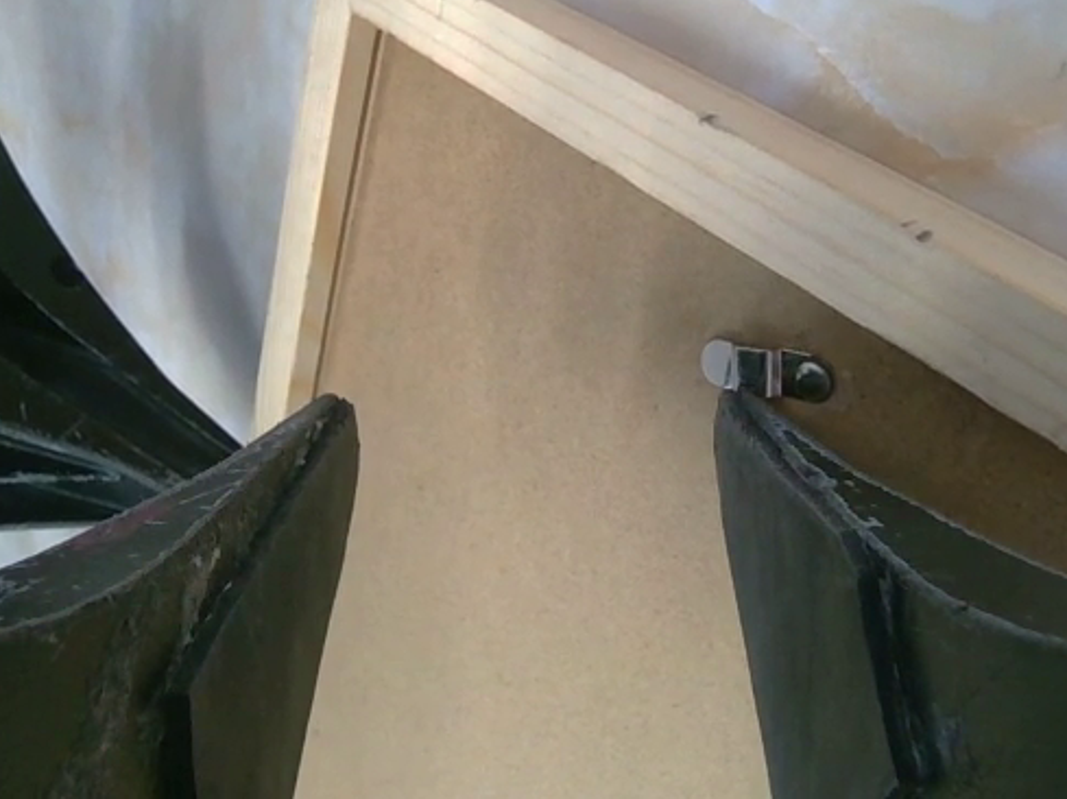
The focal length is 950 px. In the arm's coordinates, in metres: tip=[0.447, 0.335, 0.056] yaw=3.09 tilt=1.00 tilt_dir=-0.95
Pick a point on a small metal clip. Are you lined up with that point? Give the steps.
Small metal clip: at (762, 372)
Spot straight below the gripper: (647, 380)
Gap right in the picture ≈ 0.028 m
Gap up in the picture ≈ 0.007 m
Picture right, in the arm's axes = (cos(yaw), sin(yaw)) = (cos(3.09), sin(3.09)) = (-0.999, 0.052)
Picture up, in the arm's axes = (-sin(yaw), cos(yaw)) = (-0.052, -0.999)
Move = gap right × picture right + gap up × picture up = 0.028 × (-0.999, 0.052) + 0.007 × (-0.052, -0.999) = (-0.028, -0.006) m
Target = tip + move = (0.447, 0.335) + (-0.028, -0.006) = (0.419, 0.329) m
Distance to move = √((-0.028)² + (-0.006)²) = 0.029 m
Lined up (within 0.02 m)? 0.029 ≥ 0.02, so no
